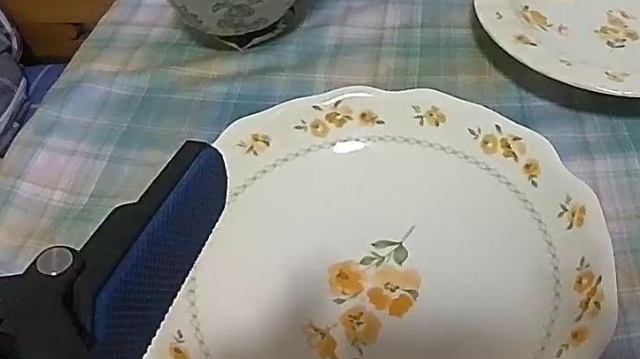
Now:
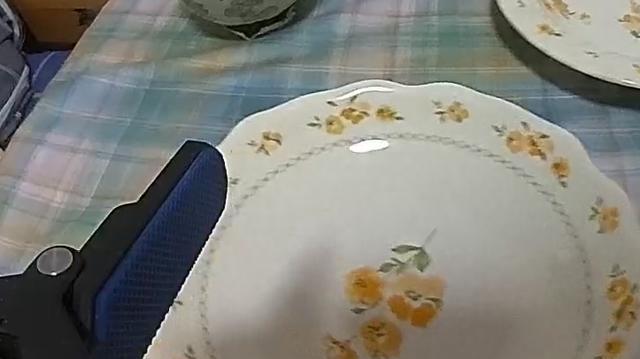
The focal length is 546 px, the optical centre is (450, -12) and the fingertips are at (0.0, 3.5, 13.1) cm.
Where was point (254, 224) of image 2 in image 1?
[242, 221]
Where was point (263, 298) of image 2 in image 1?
[250, 291]
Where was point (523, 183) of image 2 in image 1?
[496, 183]
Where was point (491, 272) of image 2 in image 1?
[464, 266]
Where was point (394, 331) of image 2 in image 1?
[372, 319]
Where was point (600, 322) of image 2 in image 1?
[567, 312]
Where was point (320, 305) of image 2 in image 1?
[304, 297]
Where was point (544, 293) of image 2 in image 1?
[514, 285]
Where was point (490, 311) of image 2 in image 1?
[463, 302]
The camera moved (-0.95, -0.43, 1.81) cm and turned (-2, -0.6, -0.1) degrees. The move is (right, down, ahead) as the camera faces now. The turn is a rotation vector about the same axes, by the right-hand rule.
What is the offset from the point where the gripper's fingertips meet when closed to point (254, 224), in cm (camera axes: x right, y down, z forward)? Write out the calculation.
Same point in image 1: (242, 221)
Lens distortion: large, but it mostly cancels out here
Without the rotation = (242, 221) rotated by (2, 0.6, 0.1) degrees = (251, 198)
Shift in y = 198 - 224 = -26 px
Pixels from centre = 198 - (-12) = 210 px
Depth = (focal length * move down - pixels from centre * move ahead) / shift = (546 * (-0.43) - 210 * 1.81) / (-26) = (-234.78 - 380.1) / (-26) = -614.88 / (-26) = 23.6 cm
Right of the camera ~ -9.6 cm
Down from the camera ~ 11.6 cm
From the fingertips = (right, down, depth) - fingertips = (-9.6, 11.6, 23.6) - (0.0, 3.5, 13.1) = (-9.6, 8.1, 10.5) cm
Would closing now pinch that exact spot? no
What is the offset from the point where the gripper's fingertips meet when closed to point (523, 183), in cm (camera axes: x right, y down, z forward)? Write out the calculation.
Same point in image 1: (496, 183)
Lens distortion: too large to triangulate
Depth by eye ~ 25.4 cm
Right of the camera ~ 3.6 cm
Down from the camera ~ 9.6 cm
From the fingertips = (right, down, depth) - fingertips = (3.6, 9.6, 25.4) - (0.0, 3.5, 13.1) = (3.6, 6.1, 12.3) cm
Would closing now pinch that exact spot? no
